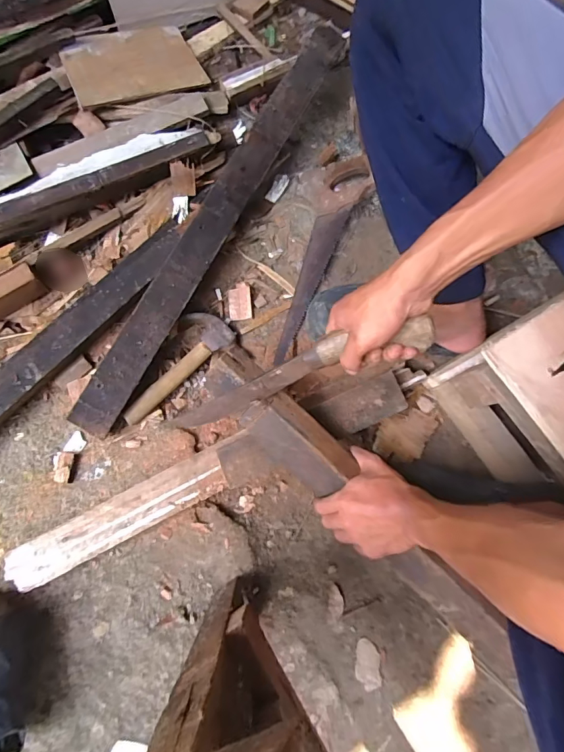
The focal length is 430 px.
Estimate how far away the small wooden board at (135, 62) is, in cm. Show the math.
Opposite edges: (66, 76), (193, 52)
Actual size ≈ 26.6 cm
Size in pixels = √((193 - 66)² + (76 - 52)²) = 129 px
Depth = focal length · actual size / size in pixels = 430 · 26.6 / 129 = 88.7 cm
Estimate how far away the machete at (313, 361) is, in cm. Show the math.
Opposite edges: (170, 422), (433, 331)
Actual size ≈ 32.7 cm
Size in pixels = √((433 - 170)² + (422 - 331)²) = 278 px
Depth = focal length · actual size / size in pixels = 430 · 32.7 / 278 = 50.6 cm
